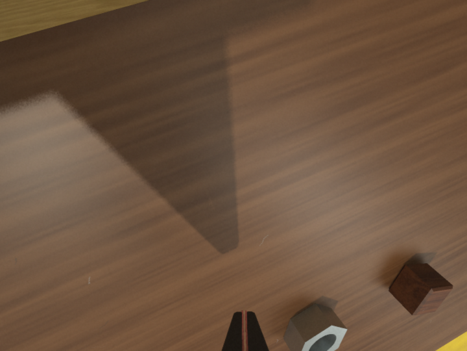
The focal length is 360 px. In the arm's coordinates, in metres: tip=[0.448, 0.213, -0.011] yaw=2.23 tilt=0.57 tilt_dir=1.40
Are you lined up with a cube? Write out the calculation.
Cube: at (419, 288)
Spot straight below the gripper: (218, 266)
Gap right in the image ≈ 0.131 m
Gap up in the image ≈ -0.065 m
Image right, in the arm's axes = (cos(yaw), sin(yaw)) = (cos(2.23), sin(2.23)) = (-0.612, 0.790)
Image up, in the arm's axes = (-sin(yaw), cos(yaw)) = (-0.790, -0.612)
Move = gap right · image right + gap up · image up = 0.131 · (-0.612, 0.790) + (-0.065) · (-0.790, -0.612) = (-0.029, 0.143) m
Target = tip + move = (0.448, 0.213) + (-0.029, 0.143) = (0.419, 0.356) m
Distance to move = √((-0.029)² + 0.143²) = 0.146 m
Lined up (within 0.02 m)? 0.146 ≥ 0.02, so no
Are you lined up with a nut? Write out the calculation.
Nut: at (315, 329)
Spot straight below the gripper: (218, 266)
Gap right in the image ≈ 0.052 m
Gap up in the image ≈ -0.065 m
Image right, in the arm's axes = (cos(yaw), sin(yaw)) = (cos(2.23), sin(2.23)) = (-0.612, 0.790)
Image up, in the arm's axes = (-sin(yaw), cos(yaw)) = (-0.790, -0.612)
Move = gap right · image right + gap up · image up = 0.052 · (-0.612, 0.790) + (-0.065) · (-0.790, -0.612) = (0.020, 0.081) m
Target = tip + move = (0.448, 0.213) + (0.020, 0.081) = (0.468, 0.294) m
Distance to move = √(0.020² + 0.081²) = 0.083 m
Lined up (within 0.02 m)? 0.083 ≥ 0.02, so no
